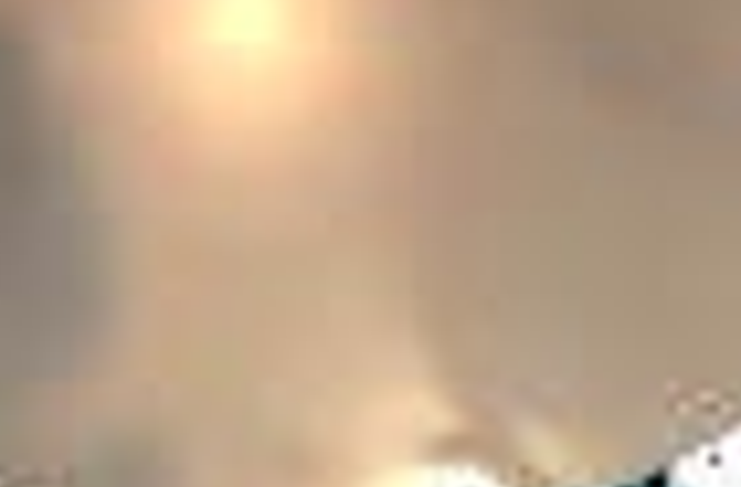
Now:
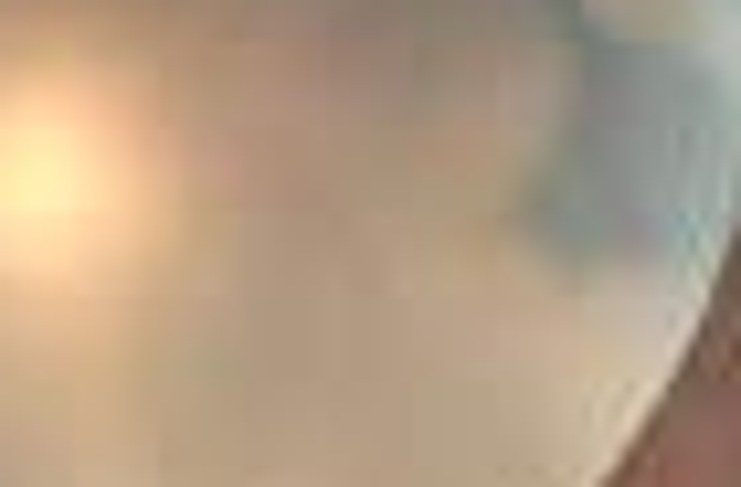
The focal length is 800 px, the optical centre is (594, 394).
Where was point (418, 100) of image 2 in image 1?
out of view
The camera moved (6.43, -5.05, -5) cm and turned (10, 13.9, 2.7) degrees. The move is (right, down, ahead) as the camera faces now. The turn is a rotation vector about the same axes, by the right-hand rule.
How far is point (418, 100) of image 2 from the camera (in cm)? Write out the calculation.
Same point in image 1: out of view, so can't triangulate
Estimated depth ≈ 42.2 cm
